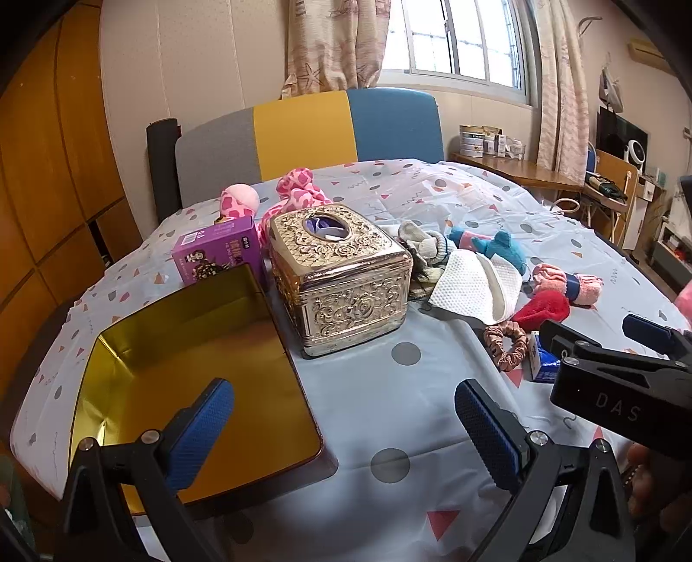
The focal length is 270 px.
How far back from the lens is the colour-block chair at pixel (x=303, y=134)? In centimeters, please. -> 86.1 cm
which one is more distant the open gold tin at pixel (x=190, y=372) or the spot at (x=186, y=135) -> The spot at (x=186, y=135)
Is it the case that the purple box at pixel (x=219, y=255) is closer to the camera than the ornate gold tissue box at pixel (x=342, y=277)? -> No
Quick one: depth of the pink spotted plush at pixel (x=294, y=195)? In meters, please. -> 0.351 m
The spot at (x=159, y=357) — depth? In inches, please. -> 11.6 in
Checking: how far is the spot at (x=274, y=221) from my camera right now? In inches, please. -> 12.3 in
